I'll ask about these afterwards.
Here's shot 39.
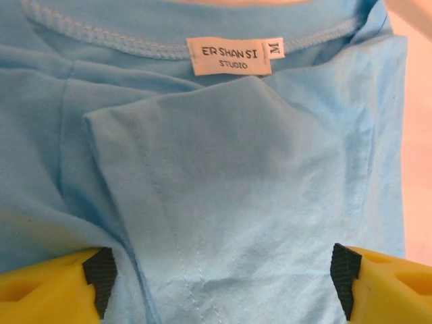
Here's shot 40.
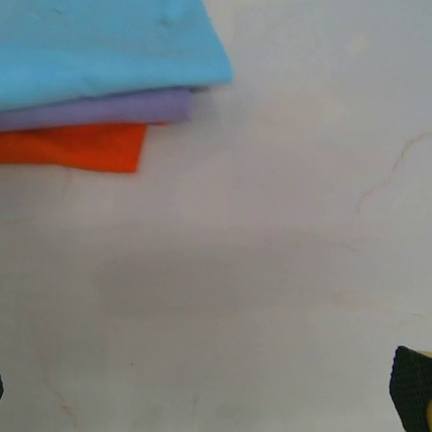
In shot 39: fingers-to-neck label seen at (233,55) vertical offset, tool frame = 6 cm up
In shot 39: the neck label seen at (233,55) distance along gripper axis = 6 cm
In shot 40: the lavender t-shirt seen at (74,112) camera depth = 24 cm
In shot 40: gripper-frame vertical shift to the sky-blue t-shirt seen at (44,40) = 7 cm up
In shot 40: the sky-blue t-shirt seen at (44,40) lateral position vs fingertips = 9 cm to the left
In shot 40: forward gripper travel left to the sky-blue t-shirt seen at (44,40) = 19 cm
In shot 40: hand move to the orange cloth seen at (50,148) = 9 cm to the left, 1 cm up, 18 cm forward
